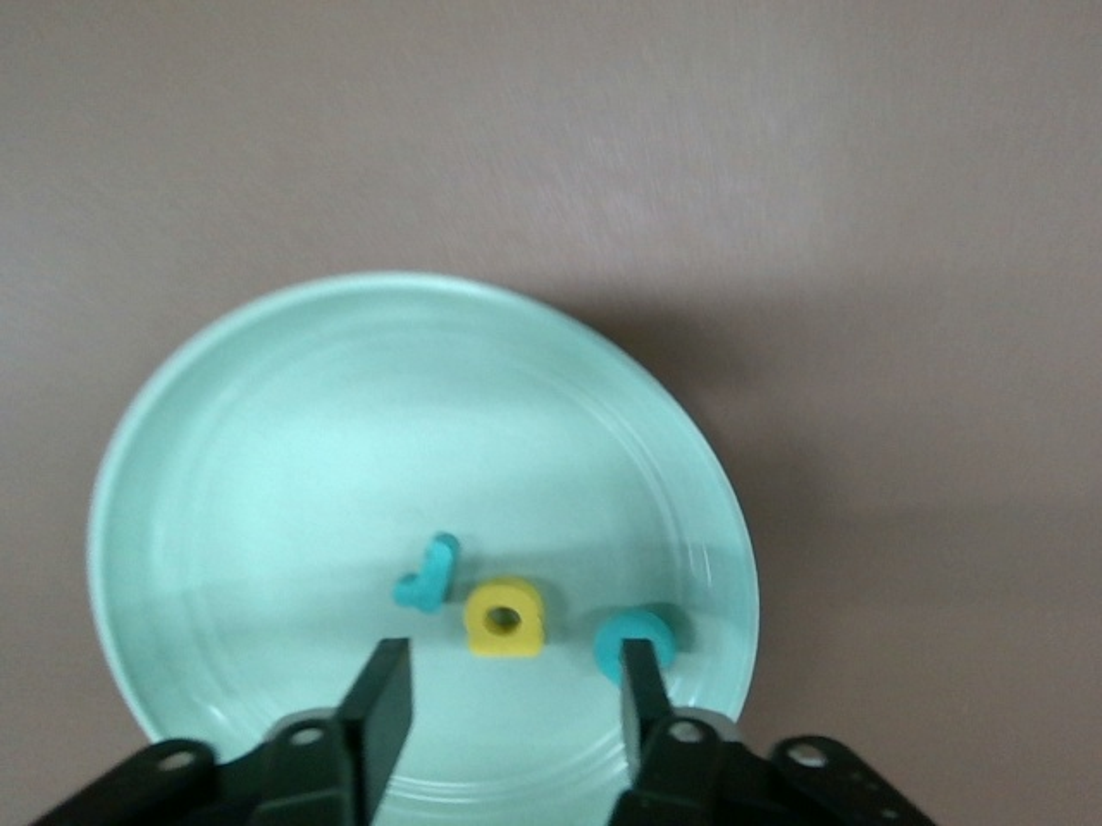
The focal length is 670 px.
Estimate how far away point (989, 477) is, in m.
0.199
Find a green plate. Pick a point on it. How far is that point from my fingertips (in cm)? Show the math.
Where the fingertips would meet: at (514, 672), depth ≈ 16.4 cm
Green plate: at (260, 448), depth ≈ 20.4 cm
Forward = object depth - fingertip depth = 20.4 - 16.4 = 4.0 cm
Right of the fingertips ≈ -8.0 cm
Down from the fingertips ≈ -5.4 cm
Total distance = √(forward² + right² + down²) = √(4.0² + (-8.0)² + (-5.4)²) = 10.4 cm
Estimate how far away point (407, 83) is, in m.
0.188
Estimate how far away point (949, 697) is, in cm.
21.4
